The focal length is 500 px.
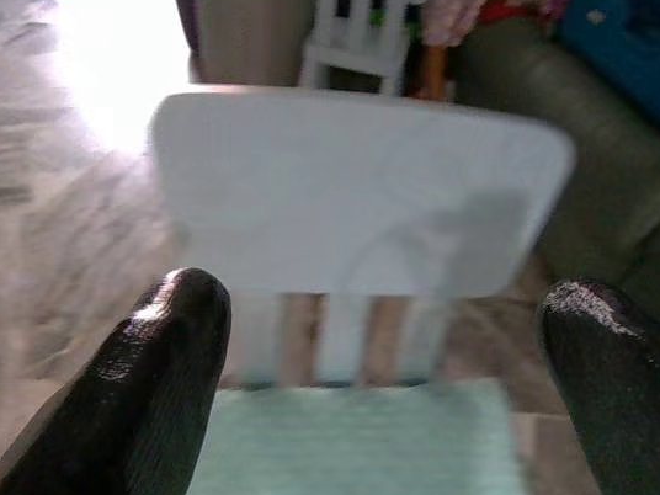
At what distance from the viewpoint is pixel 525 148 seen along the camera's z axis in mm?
433

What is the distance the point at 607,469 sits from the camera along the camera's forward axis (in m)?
0.077

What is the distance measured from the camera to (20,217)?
1158 millimetres

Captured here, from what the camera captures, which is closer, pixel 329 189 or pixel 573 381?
pixel 573 381

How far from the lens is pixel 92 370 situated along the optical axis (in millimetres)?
69

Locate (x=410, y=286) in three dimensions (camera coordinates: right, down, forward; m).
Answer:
(0.081, 0.039, 0.497)

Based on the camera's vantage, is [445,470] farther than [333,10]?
No

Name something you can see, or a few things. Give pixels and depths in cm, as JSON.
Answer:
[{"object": "pillow", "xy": [350, 479], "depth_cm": 44.6}]

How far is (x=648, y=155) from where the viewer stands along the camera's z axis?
868 mm

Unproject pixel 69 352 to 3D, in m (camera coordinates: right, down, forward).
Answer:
(-0.473, 0.193, 0.928)

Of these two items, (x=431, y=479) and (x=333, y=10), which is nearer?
(x=431, y=479)

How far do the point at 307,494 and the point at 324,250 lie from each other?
0.217 m

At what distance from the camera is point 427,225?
463 millimetres

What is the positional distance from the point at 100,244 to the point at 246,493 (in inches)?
33.28

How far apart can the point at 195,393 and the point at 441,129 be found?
0.379 metres

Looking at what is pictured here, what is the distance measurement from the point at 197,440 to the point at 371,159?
14.21 inches

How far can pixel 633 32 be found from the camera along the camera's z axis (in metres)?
0.967

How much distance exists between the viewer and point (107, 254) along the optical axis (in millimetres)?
1108
